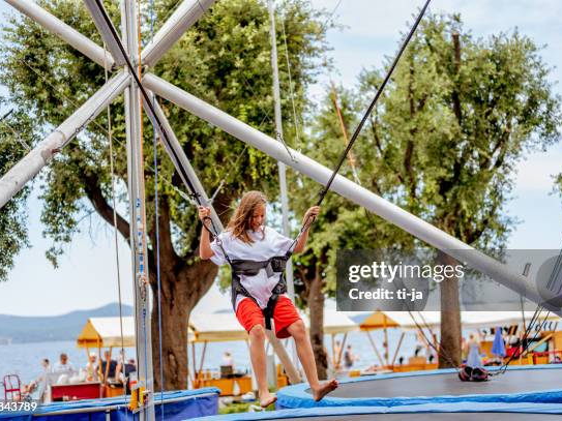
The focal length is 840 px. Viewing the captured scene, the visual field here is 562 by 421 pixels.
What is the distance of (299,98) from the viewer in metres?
11.1

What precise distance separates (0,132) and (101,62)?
3.31 m

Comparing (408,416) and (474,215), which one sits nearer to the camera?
(408,416)

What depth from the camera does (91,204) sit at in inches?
412

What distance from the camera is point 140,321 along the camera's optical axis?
17.5 feet

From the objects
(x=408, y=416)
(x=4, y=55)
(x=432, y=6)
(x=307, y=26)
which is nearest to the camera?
(x=408, y=416)

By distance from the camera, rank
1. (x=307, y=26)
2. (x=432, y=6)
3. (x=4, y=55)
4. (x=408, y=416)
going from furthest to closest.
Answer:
1. (x=432, y=6)
2. (x=307, y=26)
3. (x=4, y=55)
4. (x=408, y=416)

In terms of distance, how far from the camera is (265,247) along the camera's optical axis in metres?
4.28

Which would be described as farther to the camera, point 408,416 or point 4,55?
point 4,55

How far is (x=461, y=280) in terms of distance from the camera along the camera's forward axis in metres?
12.9

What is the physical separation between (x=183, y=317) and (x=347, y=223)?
396 cm

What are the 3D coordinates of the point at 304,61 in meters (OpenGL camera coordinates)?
(0.32, 2.03, -11.45)

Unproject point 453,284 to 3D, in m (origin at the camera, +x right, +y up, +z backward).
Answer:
(2.58, -1.11, -12.54)

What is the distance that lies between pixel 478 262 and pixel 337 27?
22.2ft

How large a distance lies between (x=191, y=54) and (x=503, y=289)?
623cm

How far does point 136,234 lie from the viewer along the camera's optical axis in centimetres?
536

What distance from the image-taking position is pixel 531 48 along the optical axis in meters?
13.1

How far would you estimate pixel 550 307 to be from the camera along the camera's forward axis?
5.70m

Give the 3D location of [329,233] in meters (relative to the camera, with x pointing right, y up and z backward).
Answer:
(0.81, -0.38, -14.04)

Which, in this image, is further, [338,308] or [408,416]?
[338,308]

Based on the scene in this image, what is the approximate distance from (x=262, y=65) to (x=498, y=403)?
6648mm

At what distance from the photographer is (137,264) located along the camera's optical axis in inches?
211

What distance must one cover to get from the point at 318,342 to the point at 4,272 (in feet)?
29.3
